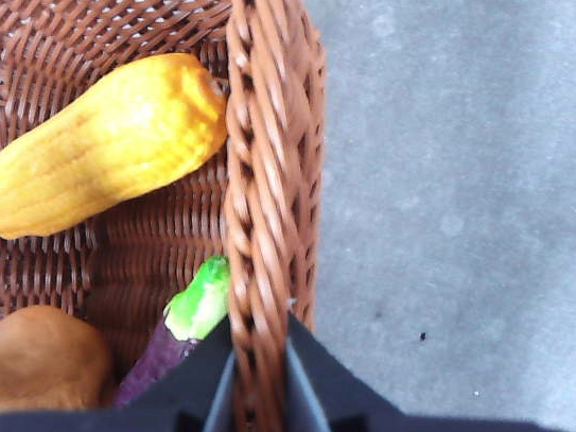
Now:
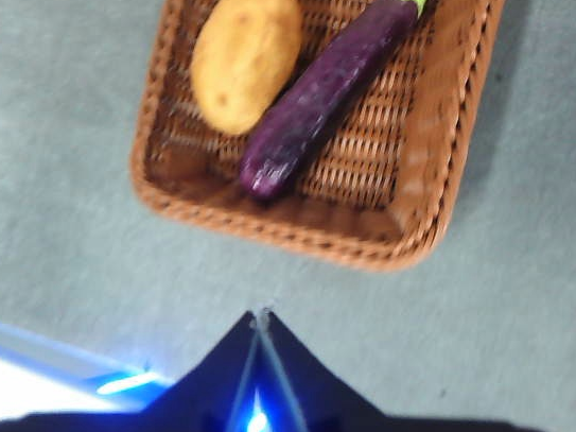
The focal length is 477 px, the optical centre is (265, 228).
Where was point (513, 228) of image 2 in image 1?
out of view
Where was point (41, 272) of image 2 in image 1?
out of view
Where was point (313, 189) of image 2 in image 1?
out of view
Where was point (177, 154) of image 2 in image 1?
out of view
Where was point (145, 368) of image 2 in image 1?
out of view
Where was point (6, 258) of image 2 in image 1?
out of view
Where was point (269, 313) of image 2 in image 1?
on the gripper
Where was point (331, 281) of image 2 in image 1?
out of view
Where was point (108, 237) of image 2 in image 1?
out of view
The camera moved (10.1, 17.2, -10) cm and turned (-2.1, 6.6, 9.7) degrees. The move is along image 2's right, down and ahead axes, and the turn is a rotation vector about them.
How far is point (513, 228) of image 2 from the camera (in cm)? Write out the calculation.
Same point in image 1: out of view, so can't triangulate
Depth ~ 29.7 cm
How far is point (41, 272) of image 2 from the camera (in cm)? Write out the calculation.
Same point in image 1: out of view, so can't triangulate
Depth ~ 38.8 cm
